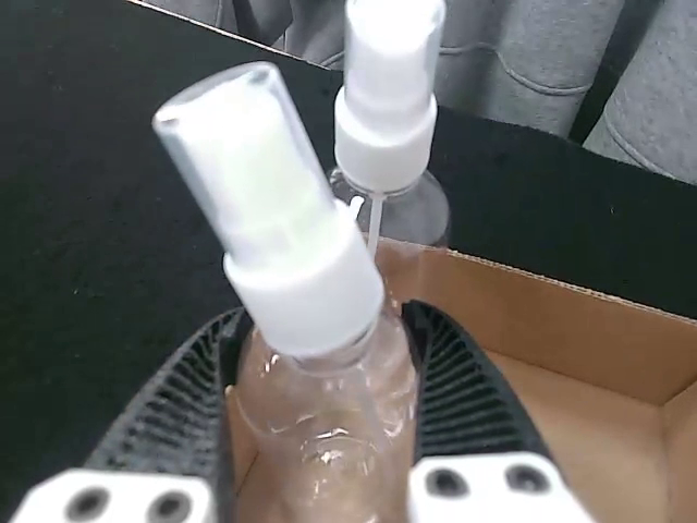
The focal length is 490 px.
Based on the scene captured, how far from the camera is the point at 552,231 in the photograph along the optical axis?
0.26m

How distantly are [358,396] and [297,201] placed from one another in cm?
4.9

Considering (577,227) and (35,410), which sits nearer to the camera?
(35,410)

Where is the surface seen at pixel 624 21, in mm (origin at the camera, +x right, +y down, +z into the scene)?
(242, -204, 426)

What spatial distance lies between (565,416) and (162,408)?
16.5 cm

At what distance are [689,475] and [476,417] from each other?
122 mm

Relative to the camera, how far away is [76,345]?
21.5 cm

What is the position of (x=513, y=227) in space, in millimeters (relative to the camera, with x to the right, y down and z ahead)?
(88, -16, 258)

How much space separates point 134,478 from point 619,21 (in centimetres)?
50.2

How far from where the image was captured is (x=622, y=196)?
0.27 metres

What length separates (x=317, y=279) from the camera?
89mm

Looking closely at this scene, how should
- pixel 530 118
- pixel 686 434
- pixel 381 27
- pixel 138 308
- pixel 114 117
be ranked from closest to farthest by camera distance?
1. pixel 381 27
2. pixel 686 434
3. pixel 138 308
4. pixel 114 117
5. pixel 530 118

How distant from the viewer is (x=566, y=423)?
19.6cm

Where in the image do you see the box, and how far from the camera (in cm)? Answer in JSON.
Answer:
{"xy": [566, 316], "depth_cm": 18.7}

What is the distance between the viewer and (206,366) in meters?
0.10

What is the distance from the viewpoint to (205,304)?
0.23 metres

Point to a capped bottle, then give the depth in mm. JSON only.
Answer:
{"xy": [295, 252], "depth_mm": 86}

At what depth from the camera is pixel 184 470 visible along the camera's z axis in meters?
0.08

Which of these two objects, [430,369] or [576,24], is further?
[576,24]
